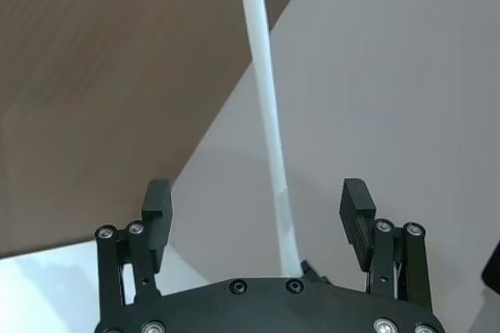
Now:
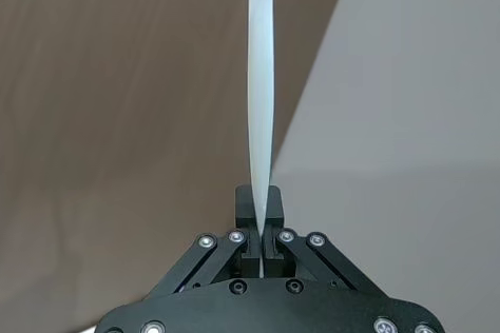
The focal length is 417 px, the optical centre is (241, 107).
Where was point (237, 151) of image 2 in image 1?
[168, 114]
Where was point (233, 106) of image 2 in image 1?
[174, 66]
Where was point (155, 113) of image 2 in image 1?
[94, 47]
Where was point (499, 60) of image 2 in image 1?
[430, 77]
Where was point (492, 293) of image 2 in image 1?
hidden
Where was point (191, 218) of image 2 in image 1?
[106, 172]
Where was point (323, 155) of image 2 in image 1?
[251, 137]
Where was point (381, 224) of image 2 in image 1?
[293, 213]
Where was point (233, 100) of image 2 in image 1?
[176, 59]
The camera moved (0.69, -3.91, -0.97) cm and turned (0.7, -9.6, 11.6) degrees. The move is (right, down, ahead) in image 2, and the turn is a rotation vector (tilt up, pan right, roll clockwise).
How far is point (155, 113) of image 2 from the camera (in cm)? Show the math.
Match in image 1: (94, 47)
Lens distortion: small
With the camera's turn undone = (94, 47) rotated by (-0.7, 9.6, -11.6) degrees = (161, 77)
Shift in y = 77 - 113 = -36 px
Pixels from centre = 77 - 107 = -30 px
Depth = (focal length * move down - pixels from centre * move ahead) / shift = (417 * (-3.91) - (-30) * (-0.97)) / (-36) = (-1630.47 - 29.1) / (-36) = -1659.57 / (-36) = 46.1 cm
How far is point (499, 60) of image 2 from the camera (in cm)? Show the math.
Match in image 1: (430, 77)
Lens distortion: small
With the camera's turn undone = (430, 77) rotated by (-0.7, 9.6, -11.6) degrees = (510, 31)
Shift in y = 31 - 60 = -29 px
Pixels from centre = 31 - 107 = -76 px
Depth = (focal length * move down - pixels from centre * move ahead) / shift = (417 * (-3.91) - (-76) * (-0.97)) / (-29) = (-1630.47 - 73.72) / (-29) = -1704.19 / (-29) = 58.8 cm
